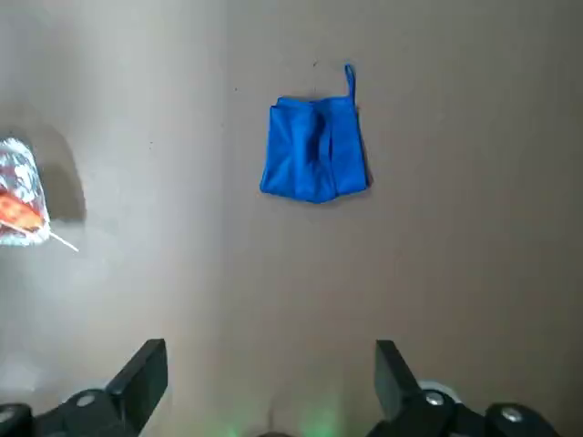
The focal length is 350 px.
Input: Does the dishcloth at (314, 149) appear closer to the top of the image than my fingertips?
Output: yes
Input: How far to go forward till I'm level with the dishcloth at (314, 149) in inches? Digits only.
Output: 15.3
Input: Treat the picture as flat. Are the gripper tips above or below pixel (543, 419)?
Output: above
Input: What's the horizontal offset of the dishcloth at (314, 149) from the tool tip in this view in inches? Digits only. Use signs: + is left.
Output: -1.6
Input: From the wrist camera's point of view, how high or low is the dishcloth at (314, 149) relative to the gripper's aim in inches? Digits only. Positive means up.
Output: 4.6
